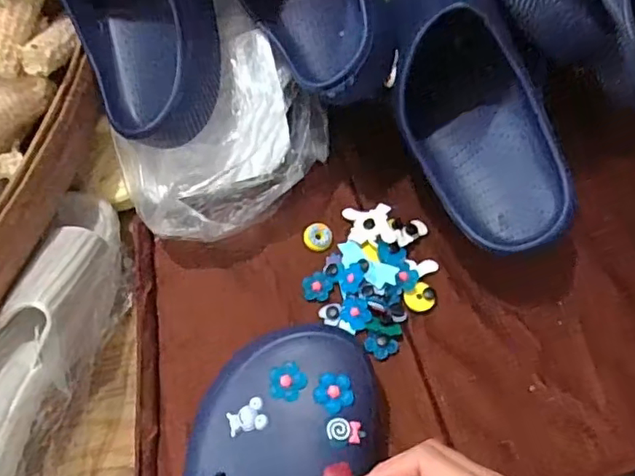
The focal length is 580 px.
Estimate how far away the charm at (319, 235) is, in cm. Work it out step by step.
Endpoints: (302, 237), (333, 237)
Physical size ≈ 2.6 cm
Apparent size = 333 - 302 = 31 px
Depth = focal length × physical size / apparent size = 580 × 2.6 / 31 = 48.6 cm
